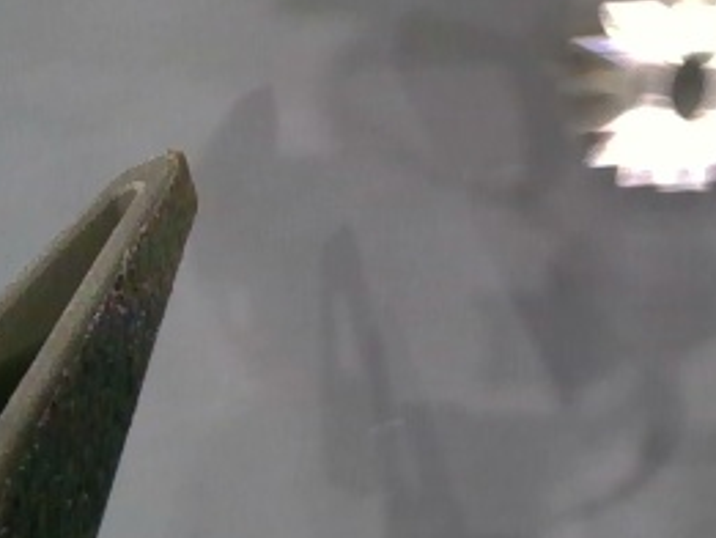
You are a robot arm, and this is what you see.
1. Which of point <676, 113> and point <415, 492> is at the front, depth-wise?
point <676, 113>
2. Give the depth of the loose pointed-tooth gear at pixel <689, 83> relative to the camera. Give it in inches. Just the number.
7.4
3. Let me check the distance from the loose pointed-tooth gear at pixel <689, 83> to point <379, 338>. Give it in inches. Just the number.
3.7
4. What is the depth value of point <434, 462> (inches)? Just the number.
9.1
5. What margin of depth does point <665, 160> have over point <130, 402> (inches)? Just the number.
3.5
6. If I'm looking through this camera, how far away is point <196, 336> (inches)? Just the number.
8.6
